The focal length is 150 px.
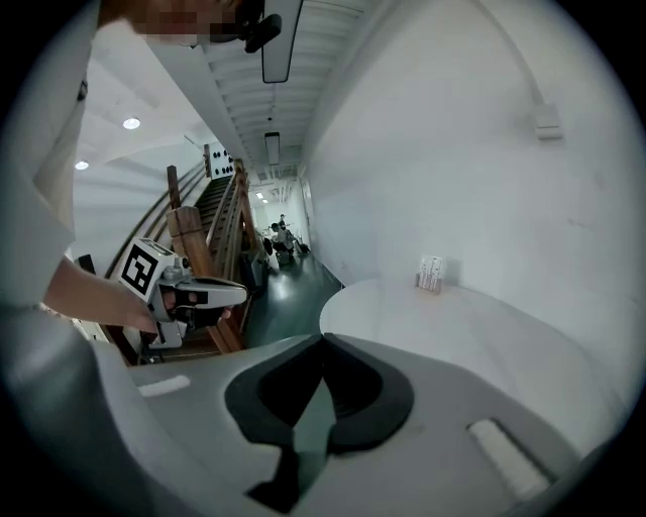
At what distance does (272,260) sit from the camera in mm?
4292

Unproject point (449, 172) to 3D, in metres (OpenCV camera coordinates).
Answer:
(0.514, -0.349, 0.471)

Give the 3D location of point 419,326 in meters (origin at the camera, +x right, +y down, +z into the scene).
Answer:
(0.288, 0.210, 0.394)

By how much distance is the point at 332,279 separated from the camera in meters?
2.650

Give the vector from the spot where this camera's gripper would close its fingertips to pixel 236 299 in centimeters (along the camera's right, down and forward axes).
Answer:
(-13.1, 1.4, 11.0)

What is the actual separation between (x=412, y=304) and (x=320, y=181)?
7.159 feet

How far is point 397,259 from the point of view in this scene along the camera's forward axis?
3.116 ft

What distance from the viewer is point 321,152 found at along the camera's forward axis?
1836 millimetres

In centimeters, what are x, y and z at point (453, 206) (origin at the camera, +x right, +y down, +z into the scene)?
(53.7, -21.0, 50.3)

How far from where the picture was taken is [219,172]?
197.63 inches

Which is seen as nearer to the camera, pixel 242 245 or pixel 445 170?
pixel 445 170

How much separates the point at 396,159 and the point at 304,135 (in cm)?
250.4

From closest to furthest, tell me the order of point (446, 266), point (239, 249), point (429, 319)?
point (429, 319), point (446, 266), point (239, 249)

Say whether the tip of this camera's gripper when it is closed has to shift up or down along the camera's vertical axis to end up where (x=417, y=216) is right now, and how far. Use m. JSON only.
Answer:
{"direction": "up", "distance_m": 0.266}

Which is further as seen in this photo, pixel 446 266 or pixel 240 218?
pixel 240 218

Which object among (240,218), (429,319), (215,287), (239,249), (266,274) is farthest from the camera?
(266,274)

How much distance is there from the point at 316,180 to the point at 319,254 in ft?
5.398

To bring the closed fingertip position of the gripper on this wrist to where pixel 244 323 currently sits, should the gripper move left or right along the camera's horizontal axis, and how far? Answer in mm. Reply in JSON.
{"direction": "left", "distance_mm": 930}

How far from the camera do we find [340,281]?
2294 millimetres

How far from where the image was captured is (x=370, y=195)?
1076mm

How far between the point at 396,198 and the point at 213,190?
445.6 centimetres

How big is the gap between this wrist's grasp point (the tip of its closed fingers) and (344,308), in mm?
475

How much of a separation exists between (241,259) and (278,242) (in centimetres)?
208.9

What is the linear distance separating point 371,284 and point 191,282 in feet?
2.194

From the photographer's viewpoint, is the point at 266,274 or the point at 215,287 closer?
the point at 215,287

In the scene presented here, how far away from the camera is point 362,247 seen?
1396mm

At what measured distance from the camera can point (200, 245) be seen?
0.779 m
